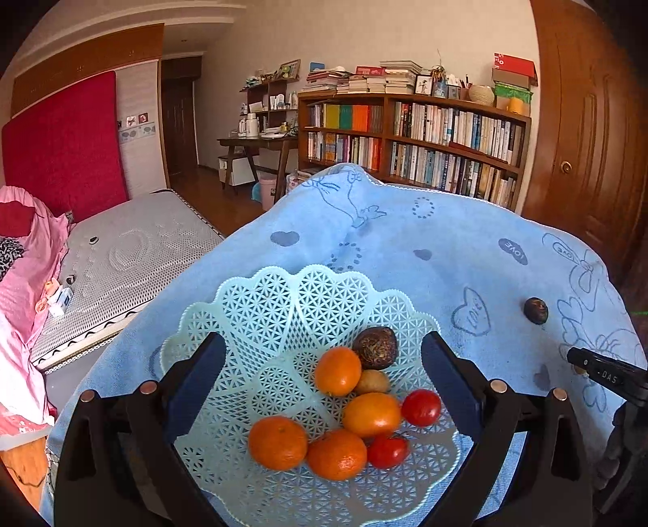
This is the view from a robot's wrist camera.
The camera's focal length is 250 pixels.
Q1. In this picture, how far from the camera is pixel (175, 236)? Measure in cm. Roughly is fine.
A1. Estimated at 116 centimetres.

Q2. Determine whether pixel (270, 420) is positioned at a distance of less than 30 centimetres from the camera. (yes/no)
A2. yes

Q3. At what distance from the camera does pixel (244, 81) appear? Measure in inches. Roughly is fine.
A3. Maybe 100 inches.

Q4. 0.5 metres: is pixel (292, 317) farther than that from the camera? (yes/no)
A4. no

